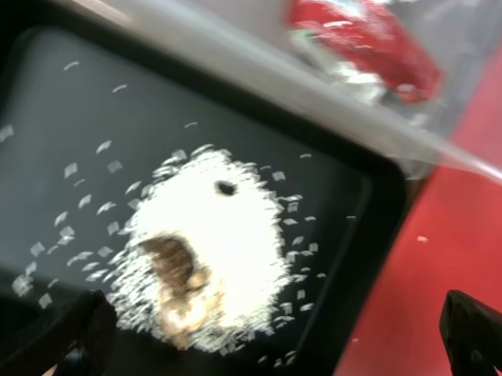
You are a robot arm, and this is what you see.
What's the horizontal offset of the black tray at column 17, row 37 from the tool tip in this view?
[A] right by 15 centimeters
[B] left by 15 centimeters
B
Measured only along the gripper's pointing direction, how far away from the fingertips is the black tray?
[A] 20 centimeters
[B] 29 centimeters
[C] 14 centimeters
[D] 10 centimeters
C
